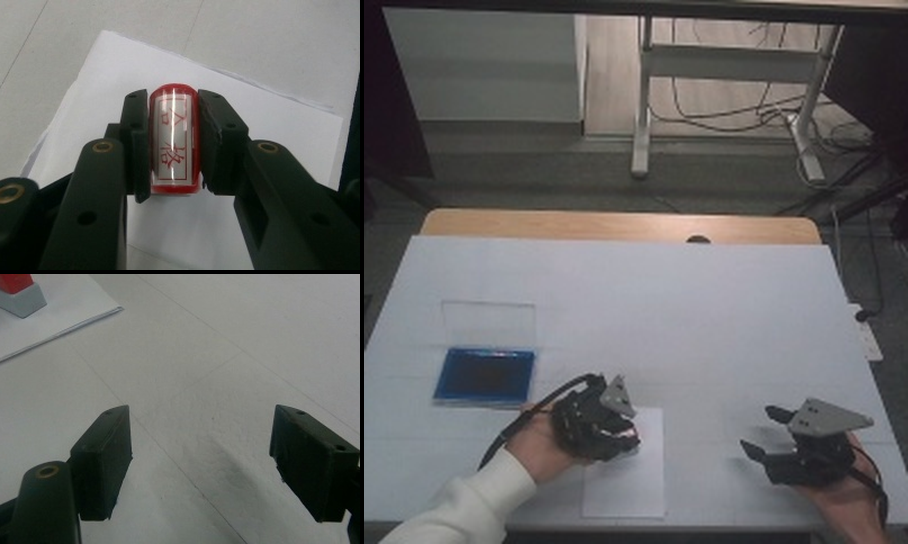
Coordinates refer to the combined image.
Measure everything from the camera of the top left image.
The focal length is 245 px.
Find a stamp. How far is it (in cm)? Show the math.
Location: (173, 139)
Edges: (175, 83), (175, 193)
Span in the image = 193 − 83 = 110 px
Actual span ≈ 4.8 cm
Depth = focal length × actual span ÷ span in the image = 245 × 4.8 ÷ 110 = 10.7 cm
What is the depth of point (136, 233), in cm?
12.5
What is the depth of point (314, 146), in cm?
13.9
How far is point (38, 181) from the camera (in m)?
0.13
